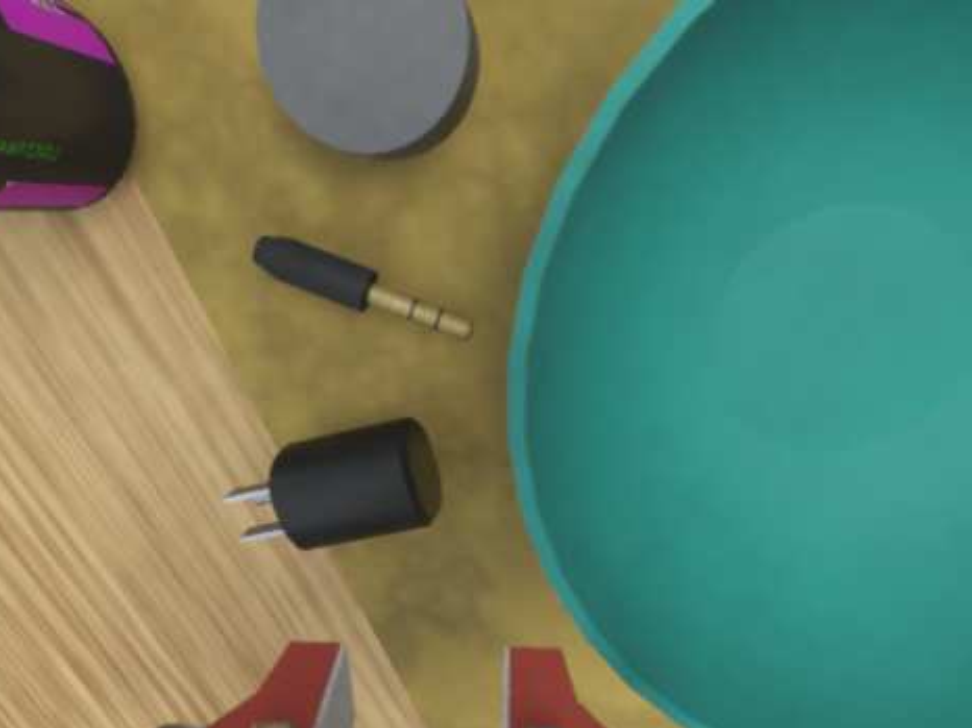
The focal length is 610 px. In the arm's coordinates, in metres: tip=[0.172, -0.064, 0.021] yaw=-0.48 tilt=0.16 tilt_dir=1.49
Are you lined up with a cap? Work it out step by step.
Cap: pixel (372, 69)
Where the gripper would land: (475, 503)
Error right in the image ≈ -0.021 m
Error up in the image ≈ 0.116 m
Image right, in the arm's axes = (cos(yaw), sin(yaw)) = (cos(-0.48), sin(-0.48)) = (0.887, -0.462)
Image up, in the arm's axes = (-sin(yaw), cos(yaw)) = (0.462, 0.887)
Move = error right × image right + error up × image up = -0.021 × (0.887, -0.462) + 0.116 × (0.462, 0.887) = (0.035, 0.113) m
Goal = tip + move = (0.172, -0.064) + (0.035, 0.113) = (0.207, 0.049) m
Distance to move = √(0.035² + 0.113²) = 0.118 m
Lined up (within 0.02 m)? 0.118 ≥ 0.02, so no
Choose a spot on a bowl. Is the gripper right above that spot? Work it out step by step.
Bowl: pixel (804, 389)
Where the gripper would land: (475, 503)
Error right in the image ≈ 0.091 m
Error up in the image ≈ 0.042 m
Image right, in the arm's axes = (cos(yaw), sin(yaw)) = (cos(-0.48), sin(-0.48)) = (0.887, -0.462)
Image up, in the arm's axes = (-sin(yaw), cos(yaw)) = (0.462, 0.887)
Move = error right × image right + error up × image up = 0.091 × (0.887, -0.462) + 0.042 × (0.462, 0.887) = (0.100, -0.005) m
Goal = tip + move = (0.172, -0.064) + (0.100, -0.005) = (0.272, -0.069) m
Distance to move = √(0.100² + (-0.005)²) = 0.100 m
Lined up (within 0.02 m)? 0.100 ≥ 0.02, so no
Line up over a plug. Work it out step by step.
Plug: pixel (349, 487)
Where the gripper would land: (475, 503)
Error right in the image ≈ -0.030 m
Error up in the image ≈ 0.017 m
Image right, in the arm's axes = (cos(yaw), sin(yaw)) = (cos(-0.48), sin(-0.48)) = (0.887, -0.462)
Image up, in the arm's axes = (-sin(yaw), cos(yaw)) = (0.462, 0.887)
Move = error right × image right + error up × image up = -0.030 × (0.887, -0.462) + 0.017 × (0.462, 0.887) = (-0.019, 0.029) m
Goal = tip + move = (0.172, -0.064) + (-0.019, 0.029) = (0.153, -0.035) m
Distance to move = √((-0.019)² + 0.029²) = 0.035 m
Lined up to begin with (within 0.02 m)? 0.035 ≥ 0.02, so no
